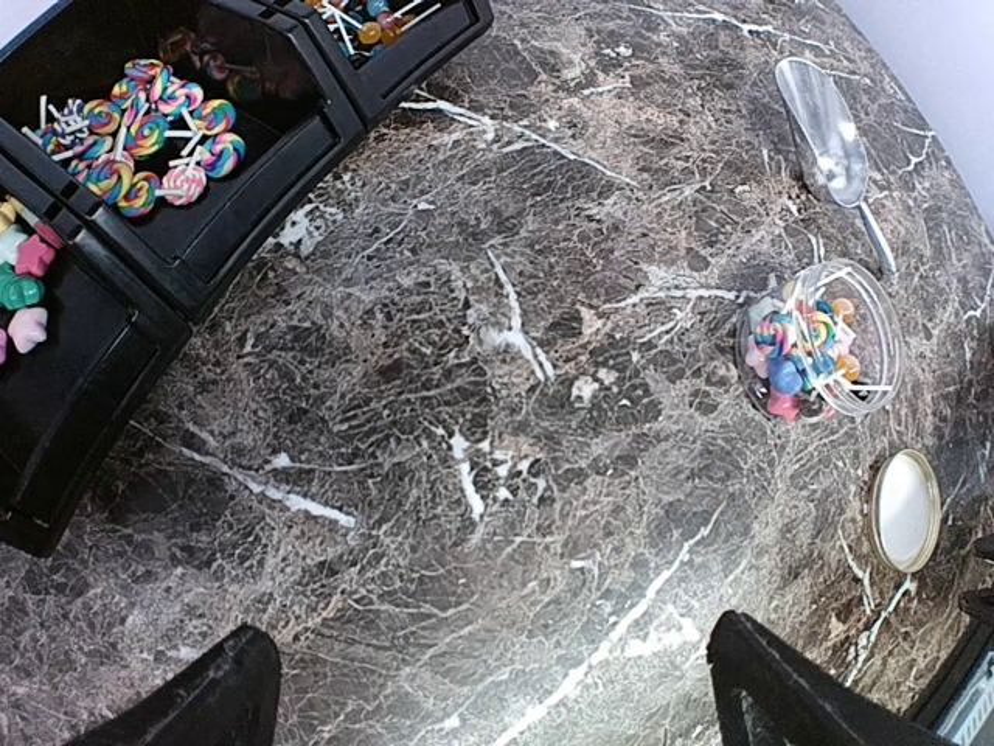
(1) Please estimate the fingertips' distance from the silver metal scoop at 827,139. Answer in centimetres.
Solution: Estimated at 39.0 cm.
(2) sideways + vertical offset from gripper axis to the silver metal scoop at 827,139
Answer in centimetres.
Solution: Shift 24.1 cm right and 11.9 cm up.
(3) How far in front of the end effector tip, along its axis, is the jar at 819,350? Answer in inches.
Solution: The jar at 819,350: 6.5 in.
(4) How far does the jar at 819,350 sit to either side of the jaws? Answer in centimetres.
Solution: Roughly 17.2 cm right.
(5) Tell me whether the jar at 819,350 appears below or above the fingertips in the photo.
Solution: In the photo, the jar at 819,350 is above the fingertips.
